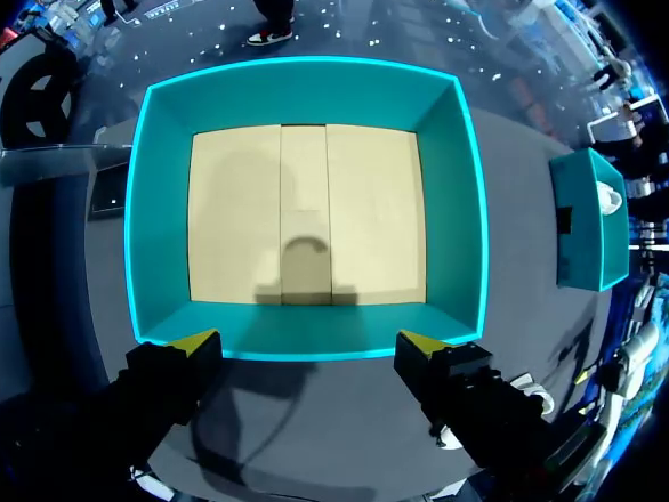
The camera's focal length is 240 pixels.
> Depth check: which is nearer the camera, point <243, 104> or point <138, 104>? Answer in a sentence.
In this photo, of point <243, 104> and point <138, 104>, the one closer to the camera is point <243, 104>.
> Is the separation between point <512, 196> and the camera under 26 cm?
No
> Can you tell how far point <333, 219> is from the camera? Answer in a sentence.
As far as I can tell, point <333, 219> is 33 cm from the camera.
